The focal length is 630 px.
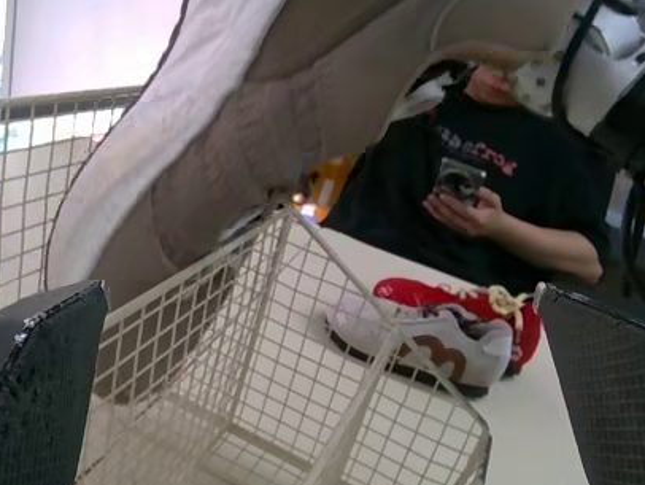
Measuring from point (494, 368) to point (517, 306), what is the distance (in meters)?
0.078

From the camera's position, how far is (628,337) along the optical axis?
7.8 cm

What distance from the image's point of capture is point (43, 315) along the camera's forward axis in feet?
0.243

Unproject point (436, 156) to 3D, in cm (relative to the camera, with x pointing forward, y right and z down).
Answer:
(107.7, 18.8, -14.4)

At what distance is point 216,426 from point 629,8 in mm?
329

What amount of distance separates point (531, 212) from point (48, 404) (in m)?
1.055

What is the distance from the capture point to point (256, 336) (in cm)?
37.0

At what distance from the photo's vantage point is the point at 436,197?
103.1 cm

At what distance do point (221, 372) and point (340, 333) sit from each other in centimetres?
19.6

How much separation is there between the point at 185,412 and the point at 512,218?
782 mm

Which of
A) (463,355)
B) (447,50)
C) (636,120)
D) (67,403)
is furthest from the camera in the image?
(463,355)

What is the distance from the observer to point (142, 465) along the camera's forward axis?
1.061 ft

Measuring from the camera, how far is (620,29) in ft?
1.082

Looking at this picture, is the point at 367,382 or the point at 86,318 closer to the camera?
the point at 86,318

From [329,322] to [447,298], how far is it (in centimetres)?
12.2

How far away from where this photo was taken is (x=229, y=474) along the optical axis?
380 millimetres

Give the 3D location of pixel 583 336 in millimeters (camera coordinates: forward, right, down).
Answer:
(90, 36, 13)

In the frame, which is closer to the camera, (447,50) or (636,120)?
(447,50)

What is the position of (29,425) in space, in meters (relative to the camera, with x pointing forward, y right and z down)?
(0.067, -0.033, 0.021)

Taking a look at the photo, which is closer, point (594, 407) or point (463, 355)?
point (594, 407)

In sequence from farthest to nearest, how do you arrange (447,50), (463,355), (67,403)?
1. (463,355)
2. (447,50)
3. (67,403)

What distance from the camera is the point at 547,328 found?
0.336 ft

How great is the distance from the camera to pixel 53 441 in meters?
0.075
